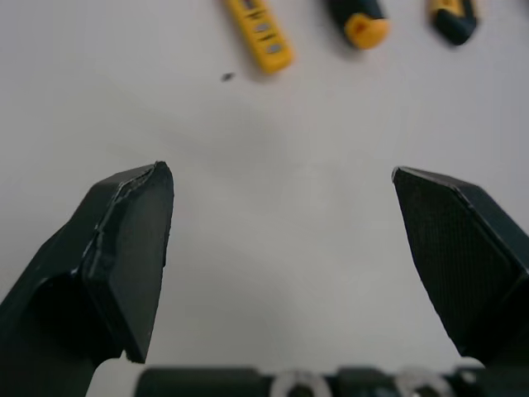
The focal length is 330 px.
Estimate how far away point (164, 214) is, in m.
0.09
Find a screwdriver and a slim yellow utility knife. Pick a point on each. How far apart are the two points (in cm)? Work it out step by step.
Screwdriver: at (455, 16), depth ≈ 22.8 cm
Slim yellow utility knife: at (273, 53), depth ≈ 17.3 cm
Offset across the image ≈ 14.0 cm
Depth offset = 22.8 - 17.3 = 5.5 cm
Straight-line distance = √(offset across the image² + depth offset²) = √(14.0² + 5.5²) = 15.0 cm
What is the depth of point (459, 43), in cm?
23.0
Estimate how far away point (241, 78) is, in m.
0.17
